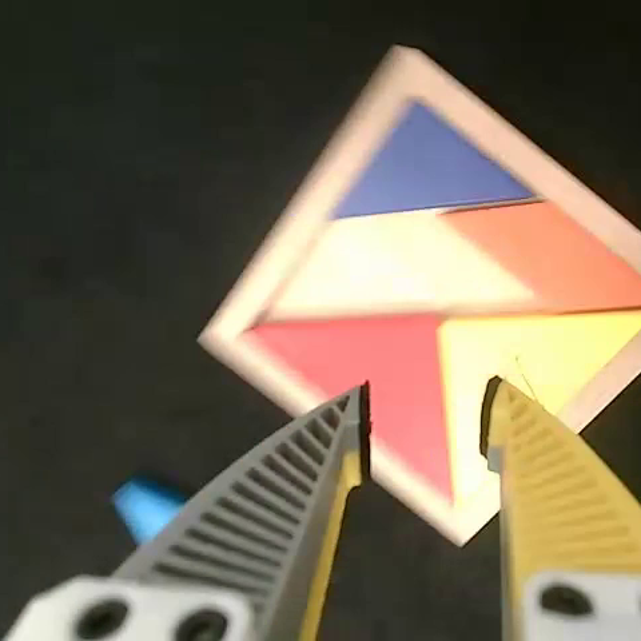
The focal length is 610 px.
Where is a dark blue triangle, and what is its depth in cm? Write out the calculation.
Position in the image: (421, 166)
Edge pixels: (423, 105), (433, 207)
Apparent size = √((433 - 423)² + (207 - 105)²) = 102 px
True size ≈ 3.5 cm
Depth = focal length × true size / apparent size = 610 × 3.5 / 102 = 20.9 cm
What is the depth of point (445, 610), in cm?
23.9
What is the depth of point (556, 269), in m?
0.212
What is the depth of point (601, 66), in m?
0.199
